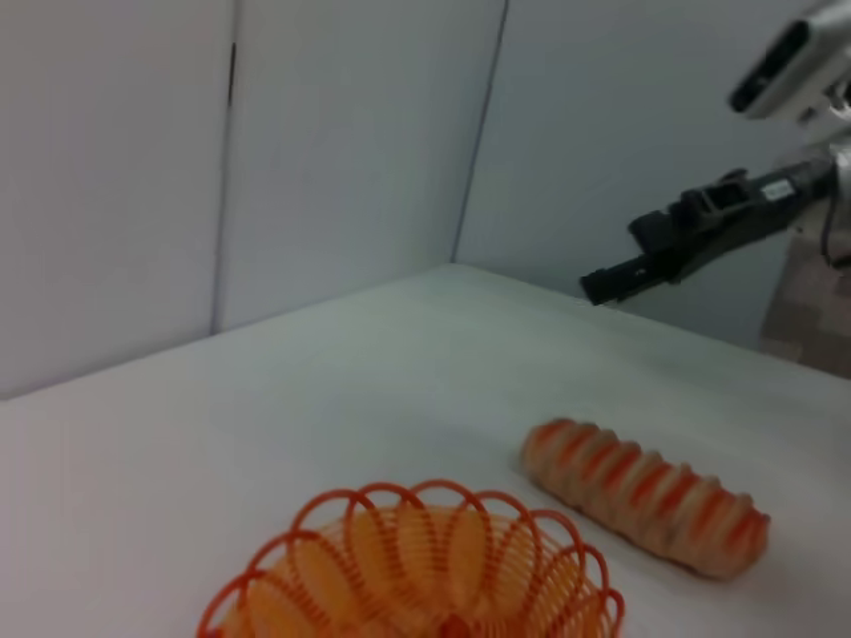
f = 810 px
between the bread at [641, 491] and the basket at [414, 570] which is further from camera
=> The bread
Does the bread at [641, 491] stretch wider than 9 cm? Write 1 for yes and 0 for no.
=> 0
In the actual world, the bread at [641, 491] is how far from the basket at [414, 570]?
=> 0.143 m
